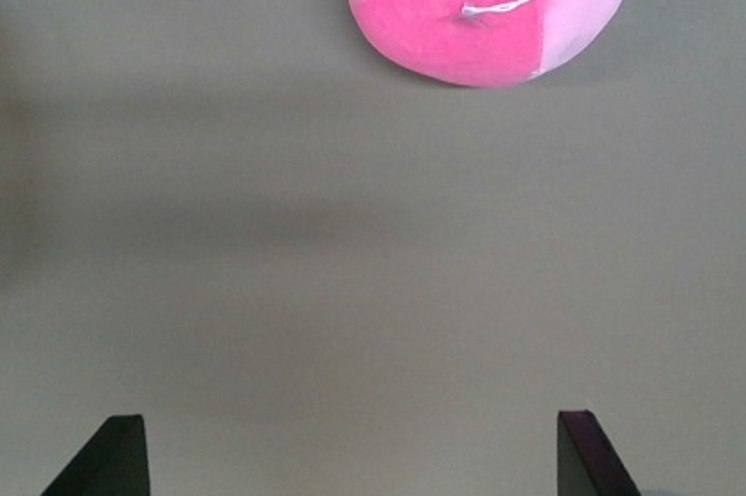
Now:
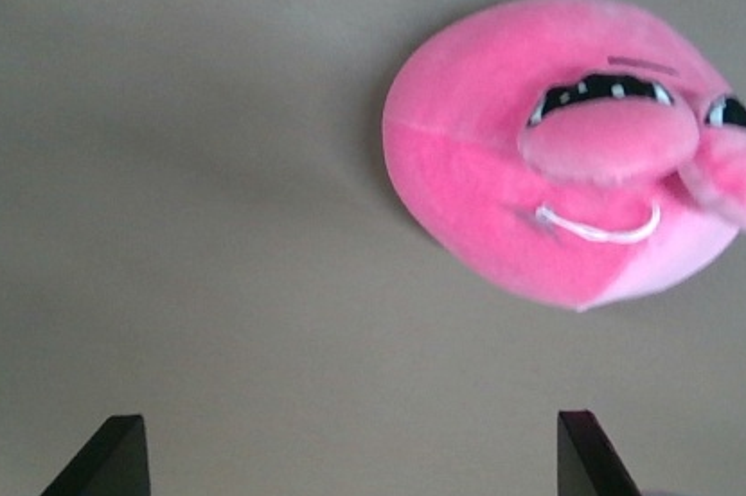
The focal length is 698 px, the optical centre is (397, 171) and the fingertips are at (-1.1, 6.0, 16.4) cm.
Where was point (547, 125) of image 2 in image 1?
out of view
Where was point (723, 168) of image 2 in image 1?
out of view
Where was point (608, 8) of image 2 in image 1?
out of view
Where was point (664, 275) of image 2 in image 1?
[581, 15]
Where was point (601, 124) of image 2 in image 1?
out of view
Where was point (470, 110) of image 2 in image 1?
out of view
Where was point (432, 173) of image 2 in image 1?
[390, 24]
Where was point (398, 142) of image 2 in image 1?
[363, 17]
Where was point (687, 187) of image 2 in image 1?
out of view
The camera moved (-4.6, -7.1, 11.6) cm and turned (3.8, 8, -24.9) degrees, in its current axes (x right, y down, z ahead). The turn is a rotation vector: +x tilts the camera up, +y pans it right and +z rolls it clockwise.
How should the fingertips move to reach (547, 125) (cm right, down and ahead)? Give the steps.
Match in image 1: out of view, so can't triangulate
Estimated depth: about 24.7 cm
Right of the camera = (x - centre x) * depth / focal length = (547 - 397) * 24.7 / 698 = 5.3 cm
Down from the camera = (y - centre y) * depth / focal length = (125 - 171) * 24.7 / 698 = -1.6 cm
Offset = (right, down, depth) - fingertips = (5.3, -1.6, 24.7) - (-1.1, 6.0, 16.4) = (6.4, -7.6, 8.3) cm
Would closing now pinch that exact spot? no
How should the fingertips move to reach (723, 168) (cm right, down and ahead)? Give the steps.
Match in image 1: out of view, so can't triangulate
Estimated depth: about 24.6 cm
Right of the camera = (x - centre x) * depth / focal length = (723 - 397) * 24.6 / 698 = 11.5 cm
Down from the camera = (y - centre y) * depth / focal length = (168 - 171) * 24.6 / 698 = -0.1 cm
Offset = (right, down, depth) - fingertips = (11.5, -0.1, 24.6) - (-1.1, 6.0, 16.4) = (12.6, -6.1, 8.2) cm
Would closing now pinch that exact spot? no
